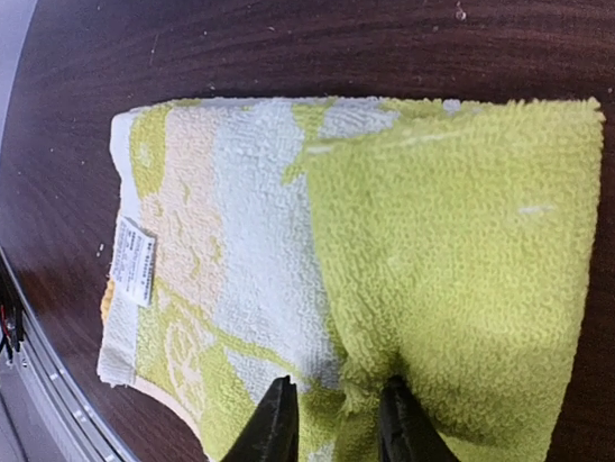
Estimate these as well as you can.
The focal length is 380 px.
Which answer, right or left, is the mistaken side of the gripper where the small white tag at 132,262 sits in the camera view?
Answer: Right.
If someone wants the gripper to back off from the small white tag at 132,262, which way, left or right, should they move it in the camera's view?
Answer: Right.
